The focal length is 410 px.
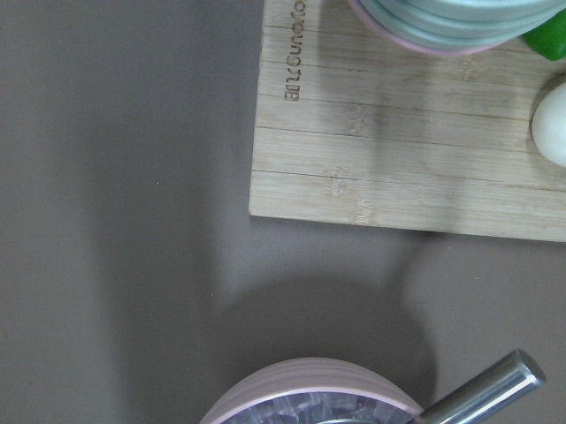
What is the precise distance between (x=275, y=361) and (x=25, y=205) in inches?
9.12

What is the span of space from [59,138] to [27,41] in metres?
0.07

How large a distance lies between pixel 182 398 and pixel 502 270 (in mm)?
281

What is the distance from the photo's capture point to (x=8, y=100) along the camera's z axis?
0.30 metres

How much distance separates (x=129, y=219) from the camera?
0.32 m

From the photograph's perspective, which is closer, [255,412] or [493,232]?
[255,412]

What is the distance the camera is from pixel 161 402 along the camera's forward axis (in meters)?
0.34

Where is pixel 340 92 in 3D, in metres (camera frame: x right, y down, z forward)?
(0.039, -0.082, 0.284)

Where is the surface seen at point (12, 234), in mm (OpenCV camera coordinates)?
(-211, 19, 317)

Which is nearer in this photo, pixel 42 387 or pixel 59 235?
pixel 59 235

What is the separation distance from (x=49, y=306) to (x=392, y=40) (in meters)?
0.32

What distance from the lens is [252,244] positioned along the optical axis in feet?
1.04

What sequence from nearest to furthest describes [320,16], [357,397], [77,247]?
[357,397] < [320,16] < [77,247]

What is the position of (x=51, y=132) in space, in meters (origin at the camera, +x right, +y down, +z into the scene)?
(-0.172, -0.058, 0.303)

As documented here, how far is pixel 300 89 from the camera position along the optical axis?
11.16 inches

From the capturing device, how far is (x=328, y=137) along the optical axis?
289 mm

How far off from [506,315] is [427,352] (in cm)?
7.0

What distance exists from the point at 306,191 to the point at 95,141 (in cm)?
16.1

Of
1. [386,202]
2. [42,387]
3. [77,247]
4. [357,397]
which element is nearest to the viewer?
[357,397]

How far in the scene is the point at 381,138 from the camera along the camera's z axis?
29.0cm

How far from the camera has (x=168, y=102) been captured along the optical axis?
0.981 ft

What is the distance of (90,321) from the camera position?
330 mm

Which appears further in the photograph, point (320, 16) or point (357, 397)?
point (320, 16)
